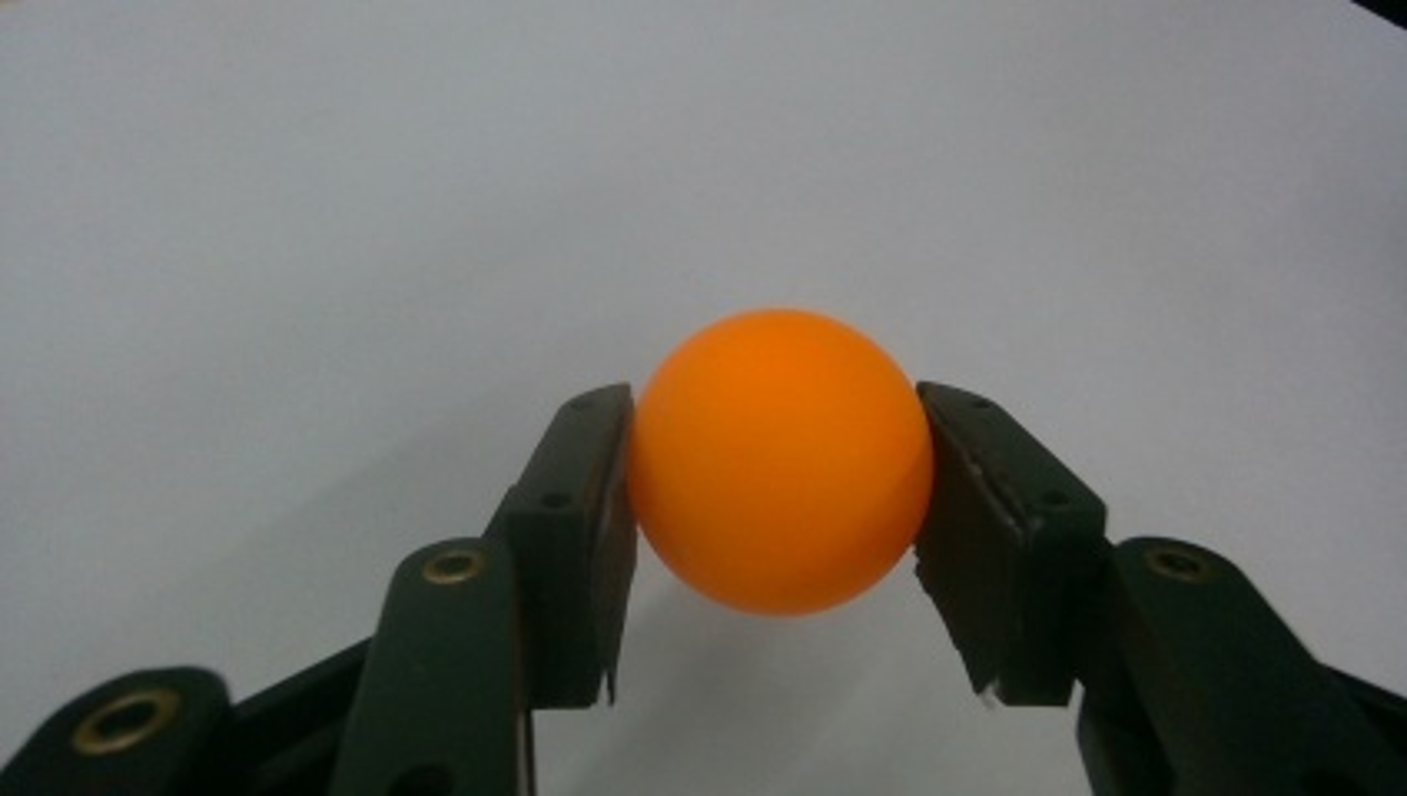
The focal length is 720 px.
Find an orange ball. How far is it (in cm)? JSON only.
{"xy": [778, 475], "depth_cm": 6.9}
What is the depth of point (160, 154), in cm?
18.5
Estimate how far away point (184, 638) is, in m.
0.129
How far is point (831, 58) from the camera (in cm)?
25.6
